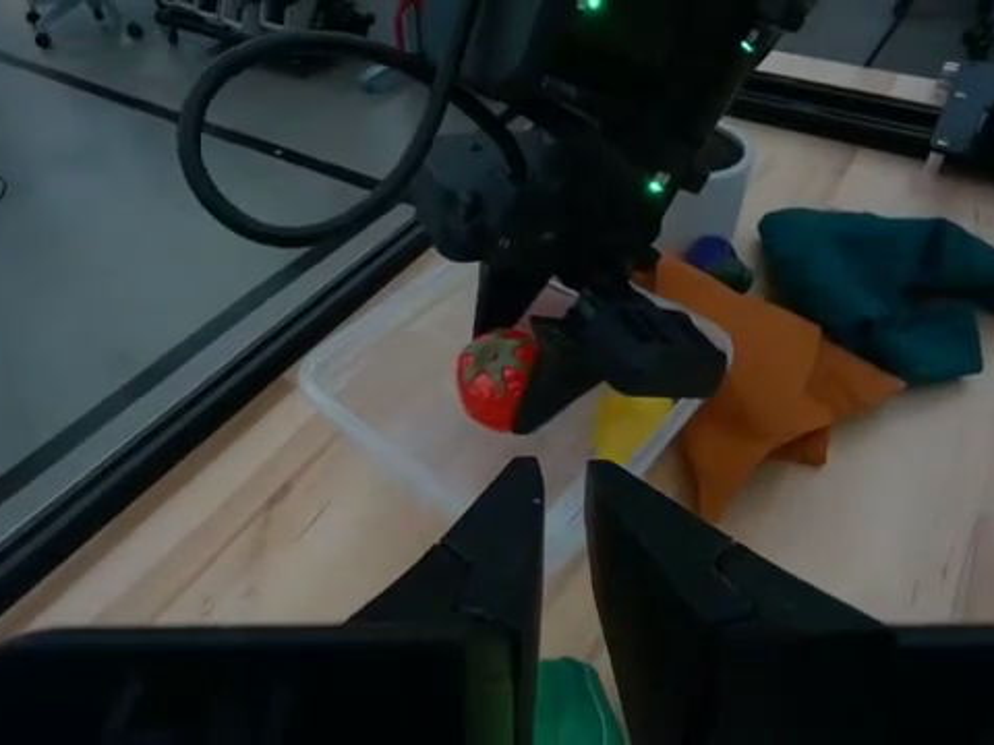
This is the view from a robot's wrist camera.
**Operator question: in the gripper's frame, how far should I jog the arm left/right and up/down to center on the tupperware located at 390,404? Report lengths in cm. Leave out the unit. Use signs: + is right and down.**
[-8.0, 9.8]

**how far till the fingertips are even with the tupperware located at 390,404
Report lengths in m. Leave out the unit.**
0.282

